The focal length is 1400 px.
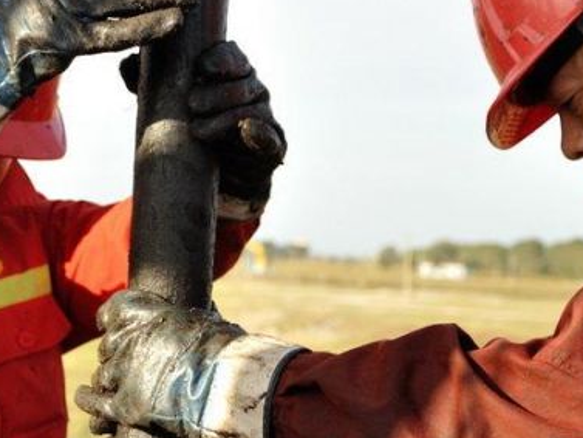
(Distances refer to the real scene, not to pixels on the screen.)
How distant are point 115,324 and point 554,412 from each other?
0.77 meters

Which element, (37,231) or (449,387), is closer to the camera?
(449,387)

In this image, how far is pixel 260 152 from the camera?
105 inches

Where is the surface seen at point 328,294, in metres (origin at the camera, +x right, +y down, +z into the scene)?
(1.03, 2.12, 39.23)

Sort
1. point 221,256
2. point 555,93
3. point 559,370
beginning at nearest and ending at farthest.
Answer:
point 559,370 → point 555,93 → point 221,256

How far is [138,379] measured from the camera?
2355 mm

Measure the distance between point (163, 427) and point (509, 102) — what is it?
98 cm

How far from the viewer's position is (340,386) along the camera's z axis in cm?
223

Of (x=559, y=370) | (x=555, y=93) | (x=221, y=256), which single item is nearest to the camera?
(x=559, y=370)

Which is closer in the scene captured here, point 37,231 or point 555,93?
point 555,93

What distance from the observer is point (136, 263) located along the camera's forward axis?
8.11 ft

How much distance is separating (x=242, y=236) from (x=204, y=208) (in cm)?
70

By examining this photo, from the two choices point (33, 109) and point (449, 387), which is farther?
point (33, 109)

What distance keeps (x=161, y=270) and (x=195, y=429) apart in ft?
0.99

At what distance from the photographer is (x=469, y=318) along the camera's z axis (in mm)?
30469

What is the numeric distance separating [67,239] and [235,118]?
1.10 meters

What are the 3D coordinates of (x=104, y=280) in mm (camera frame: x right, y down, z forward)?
(-448, 148, 3348)

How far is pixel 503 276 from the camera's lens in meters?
67.1

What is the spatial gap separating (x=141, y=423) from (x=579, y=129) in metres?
0.96

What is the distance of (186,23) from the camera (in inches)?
97.3

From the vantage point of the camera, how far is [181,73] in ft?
8.19

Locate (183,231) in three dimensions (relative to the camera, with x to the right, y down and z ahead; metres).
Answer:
(-0.19, 0.02, 2.44)

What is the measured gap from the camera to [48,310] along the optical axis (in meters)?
3.37
